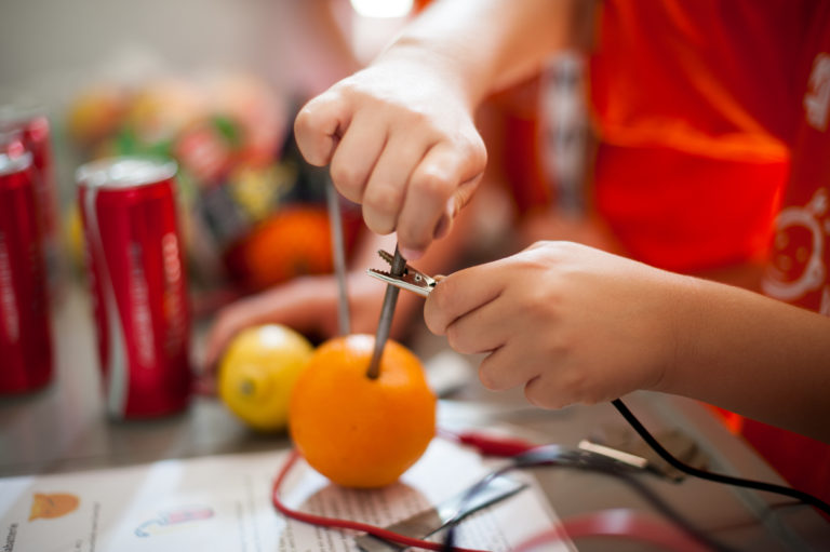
The lemon located at (263,374) lies at roughly 572 millimeters from the camera.
From the lens, the orange located at (361,413) is about 500 millimeters away.
The distance from the camera to the coca-cola can located at (136,283) is 574 millimeters.
The range from the camera to the point at (21,283) is 602 millimeters.
The camera is separated from the point at (572,258) by 468 millimeters.
